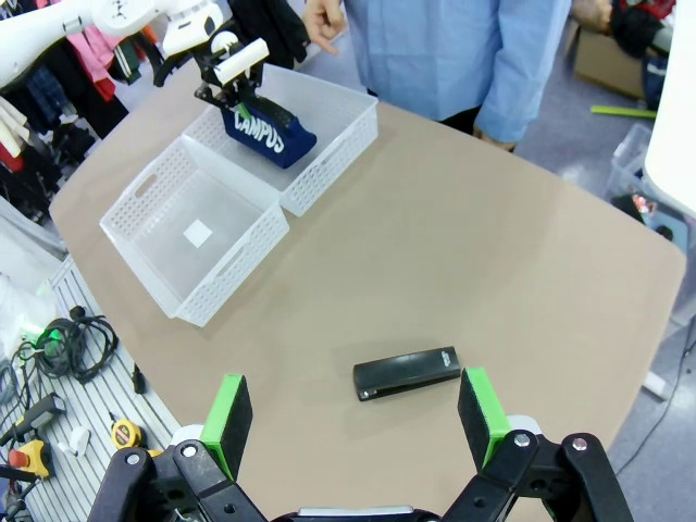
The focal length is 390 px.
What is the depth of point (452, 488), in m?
0.371
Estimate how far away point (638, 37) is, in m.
1.306
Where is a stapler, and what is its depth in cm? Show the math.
Location: (407, 373)
Opposite edges: (353, 384), (457, 358)
Apparent span = √((457 - 353)² + (384 - 358)²) = 107 px
Actual span ≈ 11.4 cm
Depth = focal length · actual span / apparent span = 390 · 11.4 / 107 = 41.6 cm
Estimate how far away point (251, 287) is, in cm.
54.3
